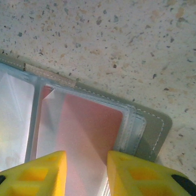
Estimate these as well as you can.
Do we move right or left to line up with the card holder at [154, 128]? right
